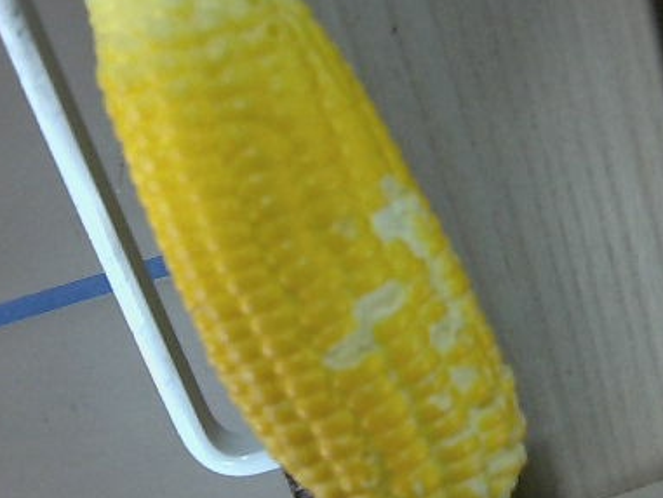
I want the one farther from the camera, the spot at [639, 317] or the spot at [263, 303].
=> the spot at [639, 317]
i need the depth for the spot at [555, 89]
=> 24.1 centimetres
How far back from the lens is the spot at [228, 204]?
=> 12.2 centimetres
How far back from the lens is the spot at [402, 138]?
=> 24.4 centimetres
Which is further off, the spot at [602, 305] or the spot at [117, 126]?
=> the spot at [602, 305]
